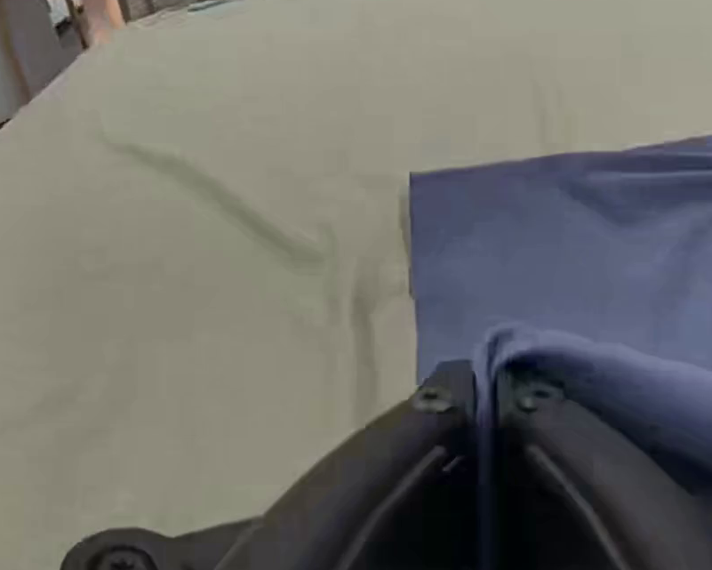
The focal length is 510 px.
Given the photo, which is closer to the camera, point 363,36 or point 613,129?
point 613,129

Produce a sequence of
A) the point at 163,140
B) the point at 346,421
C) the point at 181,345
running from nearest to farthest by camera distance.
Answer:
the point at 346,421, the point at 181,345, the point at 163,140

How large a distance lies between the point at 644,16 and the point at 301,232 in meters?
0.562

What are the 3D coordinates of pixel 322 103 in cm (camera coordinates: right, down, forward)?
(-4.3, -19.9, 54.4)

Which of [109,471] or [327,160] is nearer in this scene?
[109,471]

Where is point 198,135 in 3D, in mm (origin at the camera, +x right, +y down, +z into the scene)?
(-187, -161, 559)

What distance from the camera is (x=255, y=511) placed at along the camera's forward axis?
0.269 meters

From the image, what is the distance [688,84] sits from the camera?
1.369 feet

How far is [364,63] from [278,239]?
0.311 meters

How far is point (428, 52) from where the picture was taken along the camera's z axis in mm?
582

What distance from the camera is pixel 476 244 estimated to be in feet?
1.132

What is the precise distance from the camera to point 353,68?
59.3 centimetres

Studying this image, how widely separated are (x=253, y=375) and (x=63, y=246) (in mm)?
287

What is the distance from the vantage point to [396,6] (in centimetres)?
72.6

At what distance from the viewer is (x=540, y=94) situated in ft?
1.522

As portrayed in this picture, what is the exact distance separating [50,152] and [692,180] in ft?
2.541

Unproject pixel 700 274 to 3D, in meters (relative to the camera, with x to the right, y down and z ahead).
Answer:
(0.215, 0.004, 0.273)

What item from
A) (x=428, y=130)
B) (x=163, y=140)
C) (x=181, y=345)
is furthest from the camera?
(x=163, y=140)

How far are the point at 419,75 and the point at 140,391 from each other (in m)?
0.437

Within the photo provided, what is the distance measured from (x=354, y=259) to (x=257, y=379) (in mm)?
113

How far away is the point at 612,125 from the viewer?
1.328 feet

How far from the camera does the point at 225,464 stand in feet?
0.956

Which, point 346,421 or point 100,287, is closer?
point 346,421
